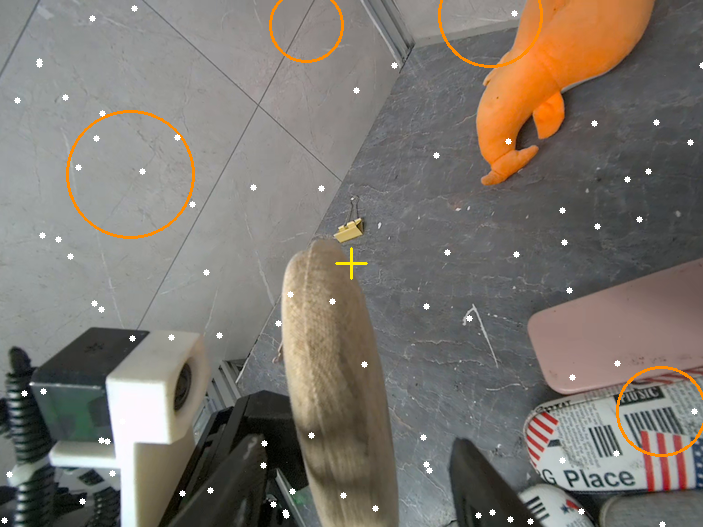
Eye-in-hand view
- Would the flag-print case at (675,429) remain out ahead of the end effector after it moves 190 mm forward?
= Nope
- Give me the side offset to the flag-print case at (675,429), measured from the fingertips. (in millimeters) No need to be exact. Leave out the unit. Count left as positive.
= -204
